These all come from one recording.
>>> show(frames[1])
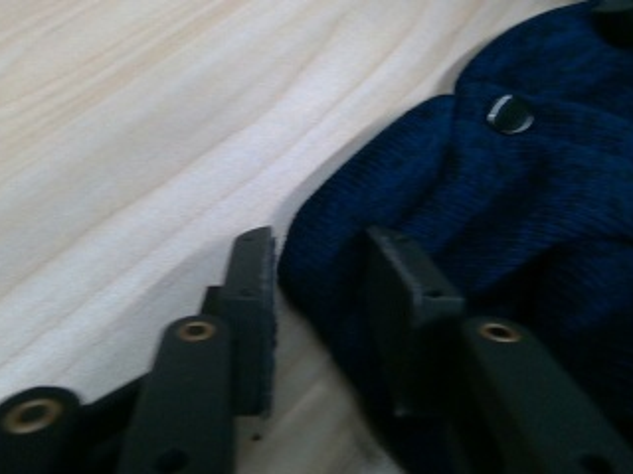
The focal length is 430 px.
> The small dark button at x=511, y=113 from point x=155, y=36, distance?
Straight line: 11.0 centimeters.
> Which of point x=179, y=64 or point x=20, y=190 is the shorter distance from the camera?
Point x=20, y=190 is in front.
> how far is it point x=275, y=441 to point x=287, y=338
It's about 2.4 centimeters.
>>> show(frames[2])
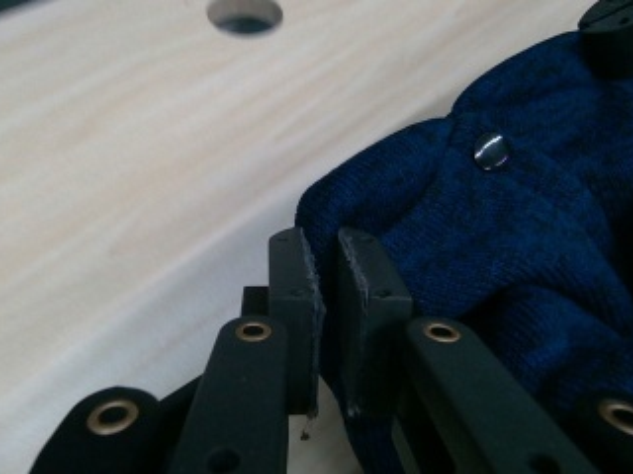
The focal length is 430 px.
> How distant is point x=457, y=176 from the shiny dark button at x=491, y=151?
Roughly 1.9 centimeters.
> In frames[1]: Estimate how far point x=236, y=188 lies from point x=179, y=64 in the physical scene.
Approximately 4.7 centimeters.
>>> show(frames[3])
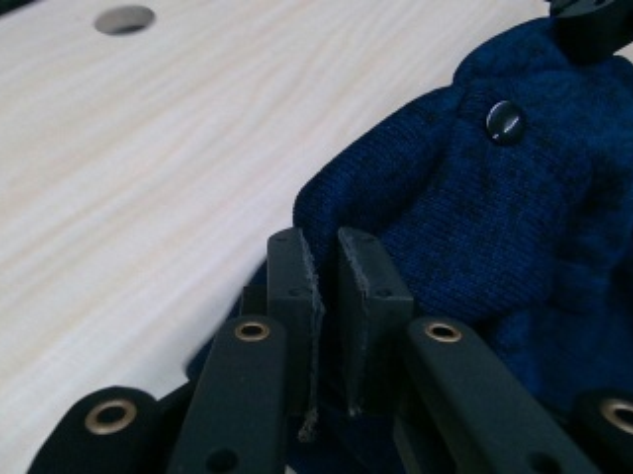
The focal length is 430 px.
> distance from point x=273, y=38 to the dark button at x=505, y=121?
I get 26.7 centimeters.
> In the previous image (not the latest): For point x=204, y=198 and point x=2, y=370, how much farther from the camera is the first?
Something like 5.1 centimeters.
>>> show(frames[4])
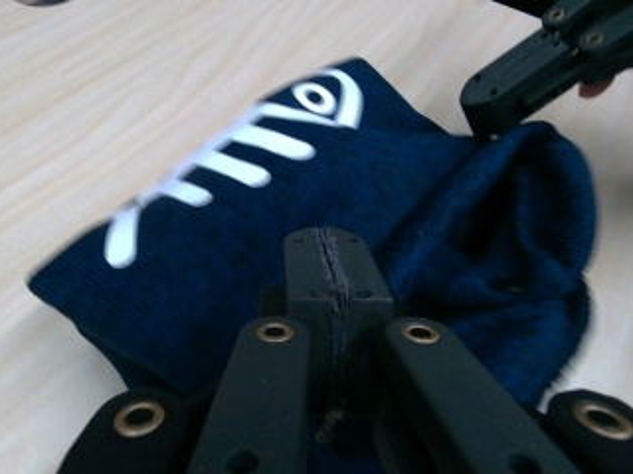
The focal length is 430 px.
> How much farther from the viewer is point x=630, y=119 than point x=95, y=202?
Approximately 10.3 centimeters.
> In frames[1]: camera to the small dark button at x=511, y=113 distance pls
The camera is 11.7 centimeters from the small dark button at x=511, y=113.
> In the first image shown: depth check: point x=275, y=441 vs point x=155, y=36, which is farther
Probably point x=155, y=36.
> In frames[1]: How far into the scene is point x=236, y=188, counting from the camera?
Maybe 12.2 centimeters.
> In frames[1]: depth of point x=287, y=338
Close to 10.8 centimeters.
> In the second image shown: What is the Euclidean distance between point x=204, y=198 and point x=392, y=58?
Straight line: 15.6 centimeters.
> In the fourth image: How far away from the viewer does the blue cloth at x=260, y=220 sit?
Around 14.6 centimeters.
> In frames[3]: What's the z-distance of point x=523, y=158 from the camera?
I'd say 11.0 centimeters.
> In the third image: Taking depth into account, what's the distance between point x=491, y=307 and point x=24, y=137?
I get 28.4 centimeters.
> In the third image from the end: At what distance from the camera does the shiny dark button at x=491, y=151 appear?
Around 14.3 centimeters.
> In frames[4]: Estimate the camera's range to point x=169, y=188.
That's 15.2 centimeters.
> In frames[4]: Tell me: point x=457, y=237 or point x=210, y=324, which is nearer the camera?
Going with point x=210, y=324.
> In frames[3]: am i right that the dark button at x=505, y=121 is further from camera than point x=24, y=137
No
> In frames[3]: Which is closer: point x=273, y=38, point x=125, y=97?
Should be point x=125, y=97.
